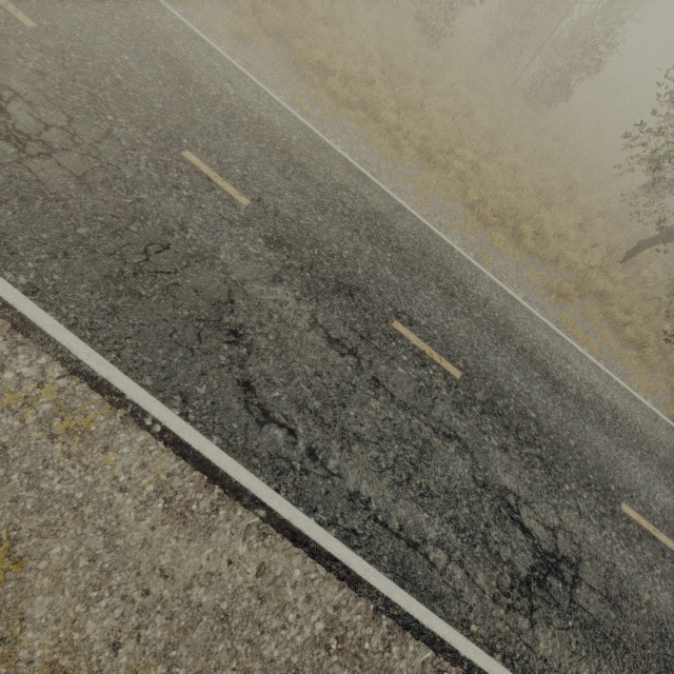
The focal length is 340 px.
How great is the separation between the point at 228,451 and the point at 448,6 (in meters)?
19.6

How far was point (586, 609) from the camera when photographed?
208 inches

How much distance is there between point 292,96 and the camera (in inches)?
350

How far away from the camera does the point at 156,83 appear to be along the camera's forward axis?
6.74 m

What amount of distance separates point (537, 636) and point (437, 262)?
677 centimetres

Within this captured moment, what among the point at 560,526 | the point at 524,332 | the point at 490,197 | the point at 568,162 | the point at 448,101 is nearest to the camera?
the point at 560,526

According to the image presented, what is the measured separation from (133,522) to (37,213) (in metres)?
4.32

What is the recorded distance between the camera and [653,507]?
6.93 meters

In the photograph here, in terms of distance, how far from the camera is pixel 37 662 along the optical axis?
10.0 feet

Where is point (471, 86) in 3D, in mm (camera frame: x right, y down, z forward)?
(6054, -11278, 15195)

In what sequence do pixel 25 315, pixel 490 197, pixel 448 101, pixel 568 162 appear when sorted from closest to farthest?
pixel 25 315 < pixel 490 197 < pixel 448 101 < pixel 568 162

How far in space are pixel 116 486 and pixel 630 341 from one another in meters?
13.5

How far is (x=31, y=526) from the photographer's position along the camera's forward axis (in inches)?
135

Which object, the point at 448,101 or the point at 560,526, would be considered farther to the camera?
the point at 448,101

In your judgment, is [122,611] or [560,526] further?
[560,526]

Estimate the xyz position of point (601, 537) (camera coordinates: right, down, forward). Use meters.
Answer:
(4.72, 3.58, 6.01)

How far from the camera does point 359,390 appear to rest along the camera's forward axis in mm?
5406

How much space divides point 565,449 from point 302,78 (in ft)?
37.9

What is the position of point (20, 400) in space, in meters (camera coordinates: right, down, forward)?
(-3.61, 0.73, 3.85)

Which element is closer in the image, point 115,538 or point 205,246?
point 115,538

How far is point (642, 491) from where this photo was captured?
7.03 metres

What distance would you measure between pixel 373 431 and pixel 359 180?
6.05m

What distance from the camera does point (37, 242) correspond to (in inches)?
177
